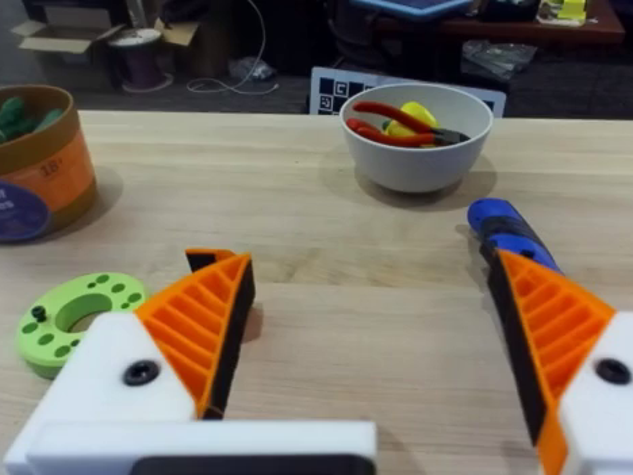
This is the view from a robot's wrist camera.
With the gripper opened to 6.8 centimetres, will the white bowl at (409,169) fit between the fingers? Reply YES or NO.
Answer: NO
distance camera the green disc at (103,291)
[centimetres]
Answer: 37.4
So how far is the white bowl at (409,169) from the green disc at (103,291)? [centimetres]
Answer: 27.1
